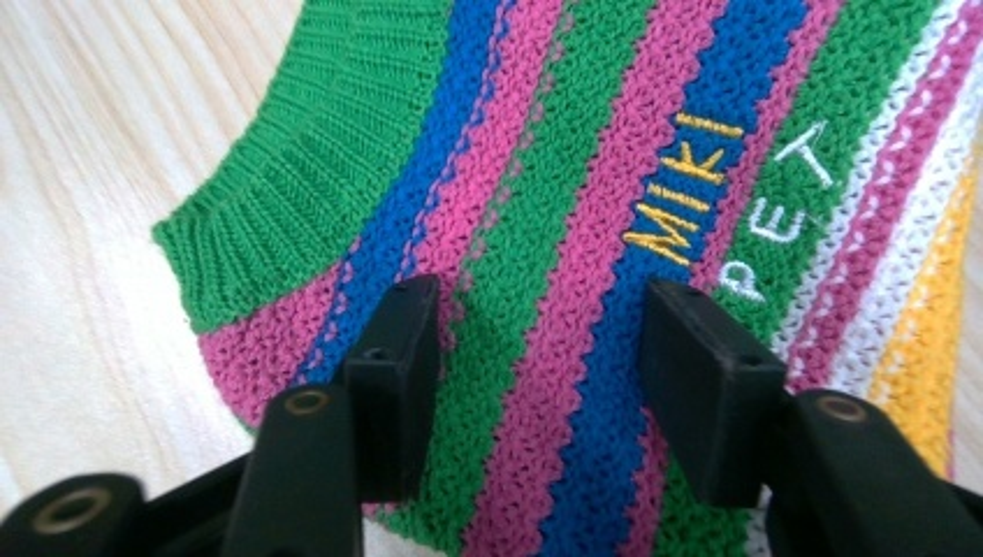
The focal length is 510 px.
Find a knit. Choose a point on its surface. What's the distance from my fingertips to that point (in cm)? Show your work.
Where the fingertips would meet: pixel (530, 307), depth ≈ 11.2 cm
Knit: pixel (548, 152), depth ≈ 9.9 cm
Forward = object depth - fingertip depth = 9.9 - 11.2 = -1.3 cm
Right of the fingertips ≈ 0.2 cm
Down from the fingertips ≈ -3.1 cm
Distance = √(forward² + right² + down²) = √((-1.3)² + 0.2² + (-3.1)²) = 3.4 cm
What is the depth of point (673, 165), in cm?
9.5
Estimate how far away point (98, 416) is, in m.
0.112
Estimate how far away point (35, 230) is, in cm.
11.9
